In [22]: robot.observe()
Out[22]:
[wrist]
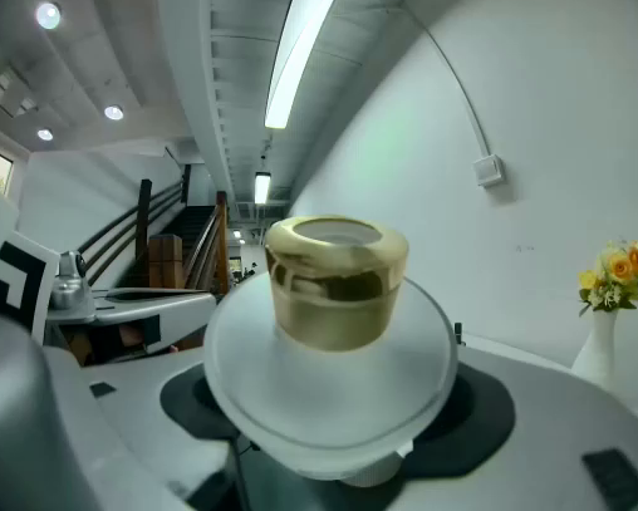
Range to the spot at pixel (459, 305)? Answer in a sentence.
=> The camera is separated from the spot at pixel (459, 305) by 2.1 ft.
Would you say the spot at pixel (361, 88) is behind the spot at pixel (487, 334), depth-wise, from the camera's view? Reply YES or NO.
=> YES
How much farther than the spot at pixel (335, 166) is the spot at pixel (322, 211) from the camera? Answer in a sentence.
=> The additional distance from the camera to the spot at pixel (322, 211), beyond the spot at pixel (335, 166), is 1.3 ft.
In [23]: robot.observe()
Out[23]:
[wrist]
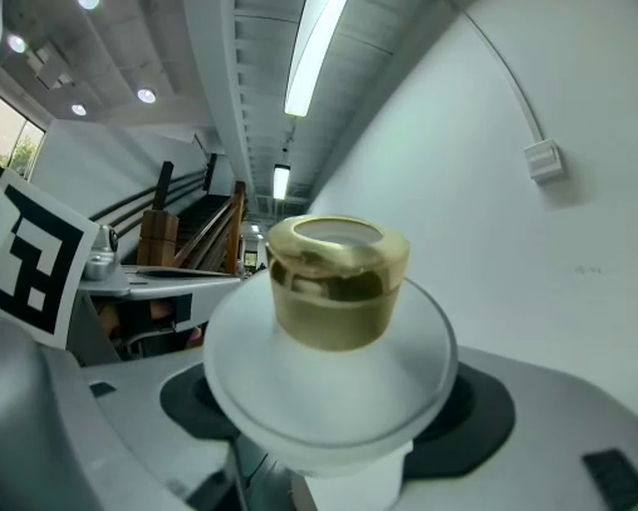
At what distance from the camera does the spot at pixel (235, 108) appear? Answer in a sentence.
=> The z-distance from the camera to the spot at pixel (235, 108) is 4.4 ft.
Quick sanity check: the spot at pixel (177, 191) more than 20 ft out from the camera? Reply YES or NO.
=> NO
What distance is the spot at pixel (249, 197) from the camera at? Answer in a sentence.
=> The distance between the camera and the spot at pixel (249, 197) comes out to 11.3 ft.
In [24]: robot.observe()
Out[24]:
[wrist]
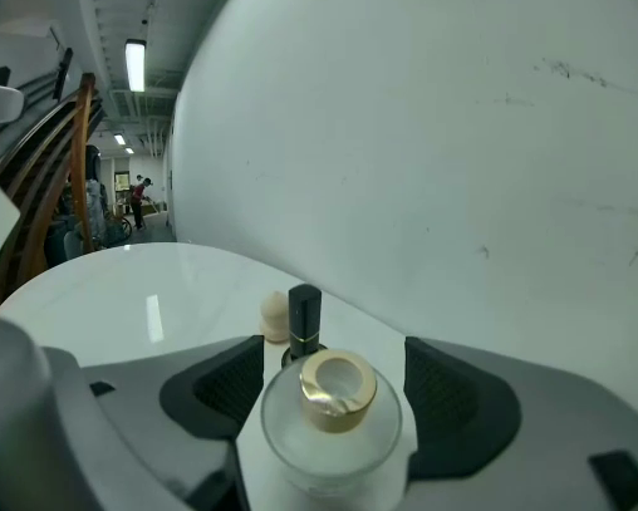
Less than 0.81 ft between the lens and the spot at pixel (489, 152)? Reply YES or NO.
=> YES
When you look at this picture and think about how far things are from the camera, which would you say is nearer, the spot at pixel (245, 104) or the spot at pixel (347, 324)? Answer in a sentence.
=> The spot at pixel (245, 104) and the spot at pixel (347, 324) differ in depth, and the closer of them is the spot at pixel (347, 324).
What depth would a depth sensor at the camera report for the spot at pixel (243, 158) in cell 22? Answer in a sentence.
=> Measured from the camera, the spot at pixel (243, 158) in cell 22 is 7.6 ft away.
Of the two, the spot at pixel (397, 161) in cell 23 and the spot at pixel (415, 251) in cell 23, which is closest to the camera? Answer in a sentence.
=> Depth-wise, of the spot at pixel (397, 161) in cell 23 and the spot at pixel (415, 251) in cell 23, the nearer is the spot at pixel (415, 251) in cell 23.
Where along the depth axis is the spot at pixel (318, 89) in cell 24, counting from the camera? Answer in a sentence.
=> The distance between the camera and the spot at pixel (318, 89) in cell 24 comes out to 0.8 ft.
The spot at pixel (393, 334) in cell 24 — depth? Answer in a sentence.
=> The depth of the spot at pixel (393, 334) in cell 24 is 0.8 ft.
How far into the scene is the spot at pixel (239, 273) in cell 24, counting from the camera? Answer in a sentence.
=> Relative to the camera, the spot at pixel (239, 273) in cell 24 sits at a depth of 1.2 ft.
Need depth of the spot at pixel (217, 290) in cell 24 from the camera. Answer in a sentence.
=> The distance from the camera to the spot at pixel (217, 290) in cell 24 is 1.0 ft.
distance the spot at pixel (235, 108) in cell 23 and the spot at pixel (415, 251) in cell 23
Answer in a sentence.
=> Between the spot at pixel (235, 108) in cell 23 and the spot at pixel (415, 251) in cell 23, the distance is 6.0 ft.
